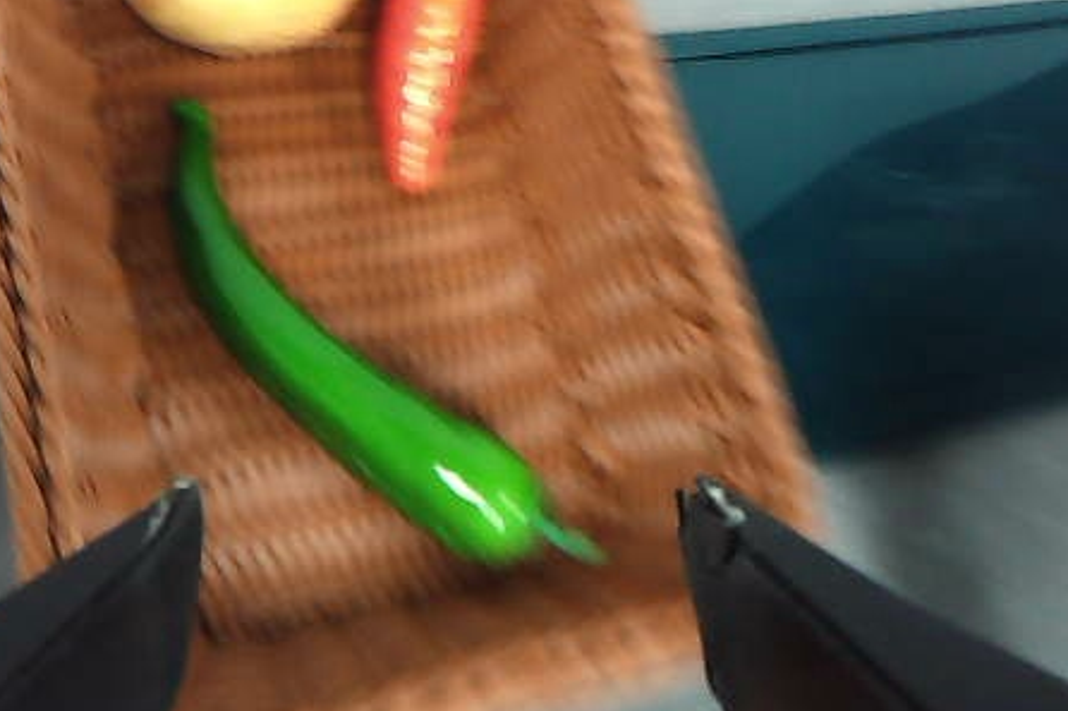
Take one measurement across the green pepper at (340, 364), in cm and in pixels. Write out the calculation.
Physical span ≈ 14.9 cm
Edge pixels: (173, 180), (515, 558)
Apparent span = sqrt((515 - 173)^2 + (558 - 180)^2) = 510 px
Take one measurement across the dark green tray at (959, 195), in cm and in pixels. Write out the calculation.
Physical span ≈ 16.9 cm
Edge pixels: (902, 17), (1011, 407)
Apparent span = sqrt((1011 - 902)^2 + (407 - 17)^2) = 405 px
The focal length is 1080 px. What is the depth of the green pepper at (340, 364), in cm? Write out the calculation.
Depth = focal length * physical span / apparent span = 1080 * 14.9 / 510 = 31.6 cm
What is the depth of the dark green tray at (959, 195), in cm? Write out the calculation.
Depth = focal length * physical span / apparent span = 1080 * 16.9 / 405 = 45.1 cm
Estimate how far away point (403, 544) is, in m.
0.319
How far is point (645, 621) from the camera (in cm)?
27.6
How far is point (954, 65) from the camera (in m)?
0.458
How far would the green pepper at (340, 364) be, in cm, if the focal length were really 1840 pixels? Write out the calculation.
Depth = focal length * physical span / apparent span = 1840 * 14.9 / 510 = 53.8 cm
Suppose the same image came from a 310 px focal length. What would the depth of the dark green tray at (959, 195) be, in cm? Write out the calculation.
Depth = focal length * physical span / apparent span = 310 * 16.9 / 405 = 12.9 cm
